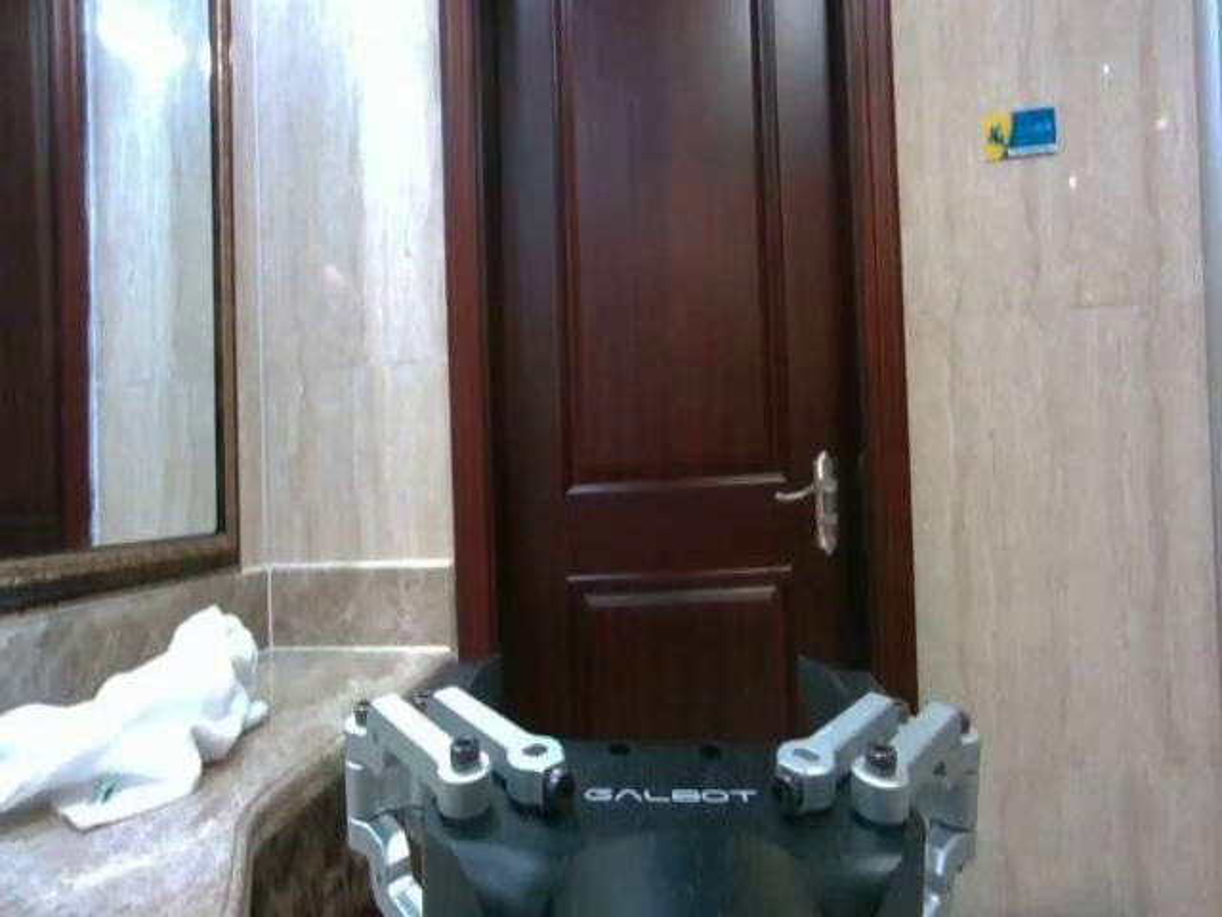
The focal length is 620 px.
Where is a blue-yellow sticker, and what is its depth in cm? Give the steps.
Position in the image: (1016, 134)
Endpoints: (985, 139), (1057, 129)
Size in the image = sqrt((1057 - 985)^2 + (139 - 129)^2) = 73 px
True size: about 12.4 cm
Distance = focal length * true size / size in the image = 620 * 12.4 / 73 = 105.3 cm
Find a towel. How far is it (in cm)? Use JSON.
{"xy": [125, 753], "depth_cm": 62.0}
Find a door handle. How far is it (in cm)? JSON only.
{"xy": [825, 488], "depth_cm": 119.5}
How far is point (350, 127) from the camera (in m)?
1.22
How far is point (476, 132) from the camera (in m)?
1.17
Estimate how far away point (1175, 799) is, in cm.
105.2
